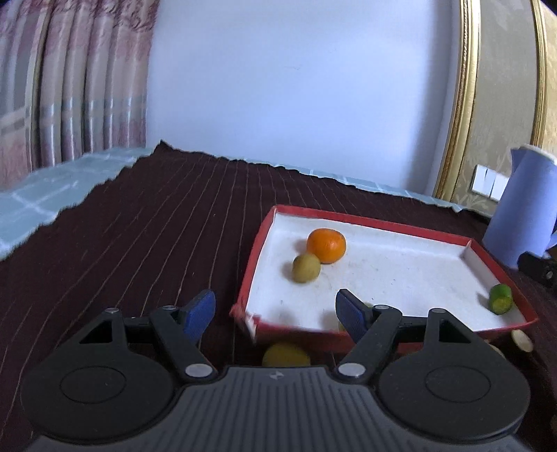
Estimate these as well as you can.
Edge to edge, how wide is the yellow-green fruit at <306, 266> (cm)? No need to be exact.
3
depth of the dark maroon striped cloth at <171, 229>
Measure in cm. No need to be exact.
30
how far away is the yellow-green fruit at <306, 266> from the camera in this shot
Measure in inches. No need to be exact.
10
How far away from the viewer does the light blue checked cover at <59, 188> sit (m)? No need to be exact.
0.37
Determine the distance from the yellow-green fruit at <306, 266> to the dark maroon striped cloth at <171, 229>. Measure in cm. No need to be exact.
17
